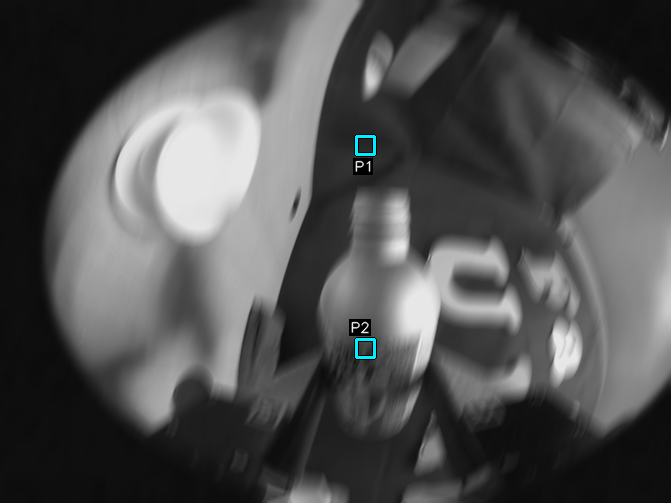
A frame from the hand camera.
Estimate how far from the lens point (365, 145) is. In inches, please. About 26.1 in
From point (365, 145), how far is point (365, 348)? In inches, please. About 28.8 in
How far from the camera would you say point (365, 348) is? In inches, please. About 3.4 in
